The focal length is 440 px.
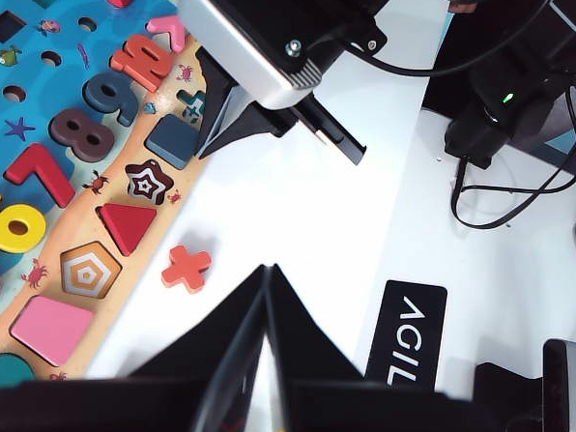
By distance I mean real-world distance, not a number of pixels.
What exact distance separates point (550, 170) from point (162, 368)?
70.6cm

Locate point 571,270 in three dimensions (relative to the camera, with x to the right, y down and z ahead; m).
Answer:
(0.363, 0.069, 0.561)

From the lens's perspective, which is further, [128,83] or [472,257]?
[472,257]

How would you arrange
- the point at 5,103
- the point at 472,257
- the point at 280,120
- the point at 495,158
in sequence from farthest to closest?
the point at 495,158
the point at 472,257
the point at 5,103
the point at 280,120

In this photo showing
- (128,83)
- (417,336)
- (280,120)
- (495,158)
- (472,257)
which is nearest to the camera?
(280,120)

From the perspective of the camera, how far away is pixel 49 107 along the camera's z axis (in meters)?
0.335

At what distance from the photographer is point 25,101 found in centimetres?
32.7

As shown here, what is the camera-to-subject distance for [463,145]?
0.544 m

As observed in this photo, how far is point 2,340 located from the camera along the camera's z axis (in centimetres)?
27.1

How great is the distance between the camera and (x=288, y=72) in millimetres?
191

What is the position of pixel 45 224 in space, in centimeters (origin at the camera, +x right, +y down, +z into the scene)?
(-16.8, 0.6, 30.7)

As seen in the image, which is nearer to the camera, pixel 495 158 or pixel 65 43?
pixel 65 43

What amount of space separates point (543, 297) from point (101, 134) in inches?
20.19

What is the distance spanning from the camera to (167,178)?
1.224 feet

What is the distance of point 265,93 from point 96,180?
7.76 inches

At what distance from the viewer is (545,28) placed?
380 millimetres

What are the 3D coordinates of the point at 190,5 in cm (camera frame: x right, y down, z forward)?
(-4.3, -9.2, 19.3)

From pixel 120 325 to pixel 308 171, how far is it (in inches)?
8.83

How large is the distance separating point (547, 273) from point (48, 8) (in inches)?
23.72

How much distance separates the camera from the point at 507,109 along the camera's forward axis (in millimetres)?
447

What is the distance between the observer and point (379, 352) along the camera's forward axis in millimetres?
430

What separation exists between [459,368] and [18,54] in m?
0.484
